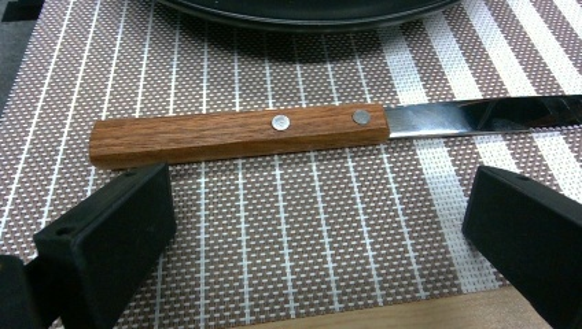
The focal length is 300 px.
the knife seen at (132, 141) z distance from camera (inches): 3.7
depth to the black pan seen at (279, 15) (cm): 10.8
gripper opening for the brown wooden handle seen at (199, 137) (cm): 1.4
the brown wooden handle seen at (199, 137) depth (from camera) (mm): 95
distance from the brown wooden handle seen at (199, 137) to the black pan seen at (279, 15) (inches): 2.1
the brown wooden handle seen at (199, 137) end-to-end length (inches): 3.8
